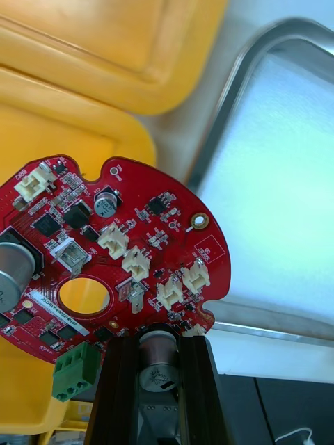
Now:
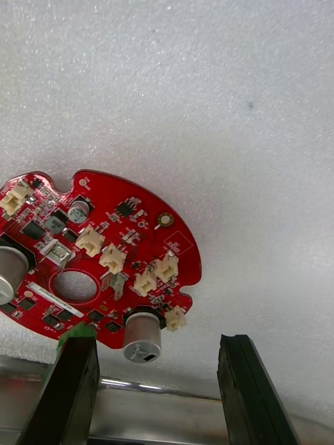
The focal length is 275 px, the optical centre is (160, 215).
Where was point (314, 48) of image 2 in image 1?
out of view
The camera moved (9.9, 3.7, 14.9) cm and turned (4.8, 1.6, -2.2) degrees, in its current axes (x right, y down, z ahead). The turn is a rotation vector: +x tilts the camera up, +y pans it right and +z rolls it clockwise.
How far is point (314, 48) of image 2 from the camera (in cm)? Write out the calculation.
Match in image 1: out of view, so can't triangulate
Depth ~ 9.9 cm
